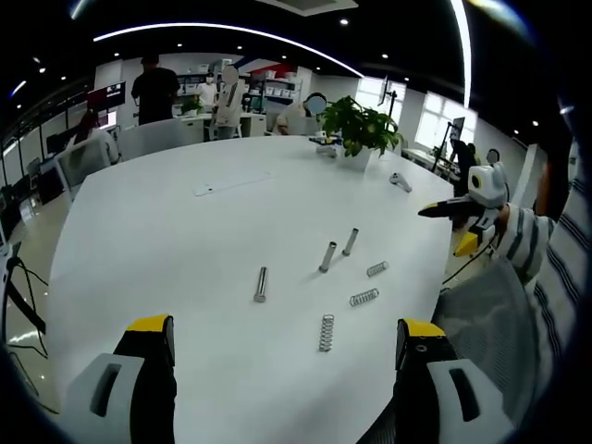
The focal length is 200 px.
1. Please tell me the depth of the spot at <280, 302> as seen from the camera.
roughly 26.6 centimeters
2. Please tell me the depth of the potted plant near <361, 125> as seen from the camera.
roughly 68.9 centimeters
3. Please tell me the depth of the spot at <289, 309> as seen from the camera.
roughly 25.9 centimeters
